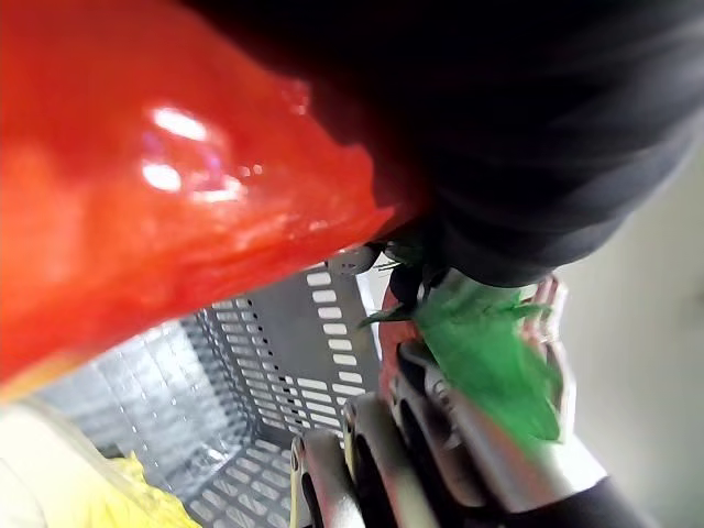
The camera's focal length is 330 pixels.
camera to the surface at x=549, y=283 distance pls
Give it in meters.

0.074 meters

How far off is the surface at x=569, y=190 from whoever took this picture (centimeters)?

5.5 centimeters

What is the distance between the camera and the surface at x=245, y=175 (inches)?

2.7 inches

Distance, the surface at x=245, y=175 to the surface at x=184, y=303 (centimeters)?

3.3 centimeters

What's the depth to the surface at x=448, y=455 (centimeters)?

8.1 centimeters

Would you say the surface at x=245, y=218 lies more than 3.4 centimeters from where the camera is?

Yes

